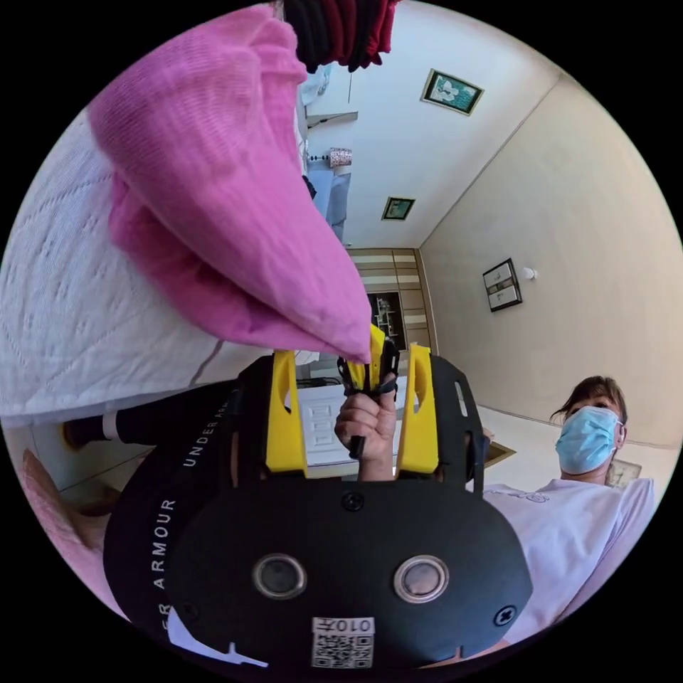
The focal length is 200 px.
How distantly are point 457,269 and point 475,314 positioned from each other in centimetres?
86.6

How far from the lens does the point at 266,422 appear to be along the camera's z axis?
73mm

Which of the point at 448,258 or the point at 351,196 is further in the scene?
the point at 448,258

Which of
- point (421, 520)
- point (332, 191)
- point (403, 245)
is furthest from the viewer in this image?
point (403, 245)

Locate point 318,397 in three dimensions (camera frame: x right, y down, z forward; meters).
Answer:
(-0.278, 0.551, 2.195)

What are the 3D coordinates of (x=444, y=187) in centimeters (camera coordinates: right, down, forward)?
(153.1, -242.7, 218.4)

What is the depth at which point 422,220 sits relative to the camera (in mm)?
3083

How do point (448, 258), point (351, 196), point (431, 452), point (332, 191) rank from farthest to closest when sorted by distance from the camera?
point (448, 258), point (351, 196), point (332, 191), point (431, 452)

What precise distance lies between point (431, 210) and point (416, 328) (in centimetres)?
230.0

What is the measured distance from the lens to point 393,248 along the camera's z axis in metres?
4.112

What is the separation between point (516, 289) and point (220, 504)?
8.872 ft

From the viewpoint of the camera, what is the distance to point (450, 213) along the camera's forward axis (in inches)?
105.79

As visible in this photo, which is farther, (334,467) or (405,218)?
(405,218)

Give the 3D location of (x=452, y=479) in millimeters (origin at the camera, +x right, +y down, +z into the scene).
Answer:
(39, 47, 55)

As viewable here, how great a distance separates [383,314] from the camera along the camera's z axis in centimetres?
422.2

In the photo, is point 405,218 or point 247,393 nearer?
point 247,393

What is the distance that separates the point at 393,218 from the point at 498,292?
87.12 inches

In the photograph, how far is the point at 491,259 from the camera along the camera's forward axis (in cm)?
206.6

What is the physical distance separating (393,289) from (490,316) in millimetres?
2179

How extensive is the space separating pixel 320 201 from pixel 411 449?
7.116ft

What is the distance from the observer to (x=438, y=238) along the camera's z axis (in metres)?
3.232

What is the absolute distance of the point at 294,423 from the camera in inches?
2.91

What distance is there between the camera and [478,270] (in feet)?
7.786
